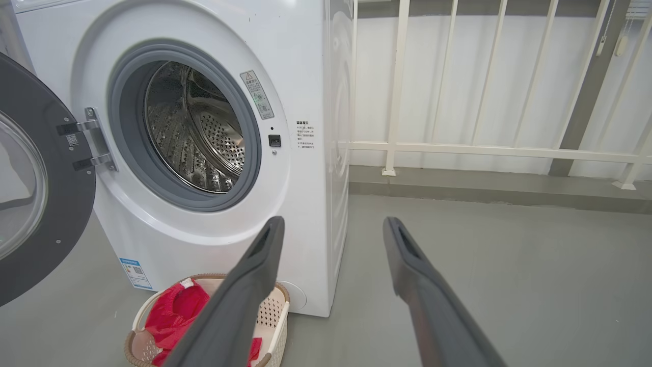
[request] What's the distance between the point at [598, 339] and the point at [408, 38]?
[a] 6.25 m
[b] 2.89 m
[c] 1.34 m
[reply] c
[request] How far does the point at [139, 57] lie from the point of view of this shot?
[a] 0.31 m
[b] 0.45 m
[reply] b
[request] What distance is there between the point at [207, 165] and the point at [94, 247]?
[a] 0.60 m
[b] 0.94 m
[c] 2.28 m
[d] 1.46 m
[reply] a
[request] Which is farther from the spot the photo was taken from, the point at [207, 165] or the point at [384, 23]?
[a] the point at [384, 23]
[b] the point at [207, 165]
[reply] a
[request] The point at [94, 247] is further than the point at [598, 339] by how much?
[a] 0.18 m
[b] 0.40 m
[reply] b
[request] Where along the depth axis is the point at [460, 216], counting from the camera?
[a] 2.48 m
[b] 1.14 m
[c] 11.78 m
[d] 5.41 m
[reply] b
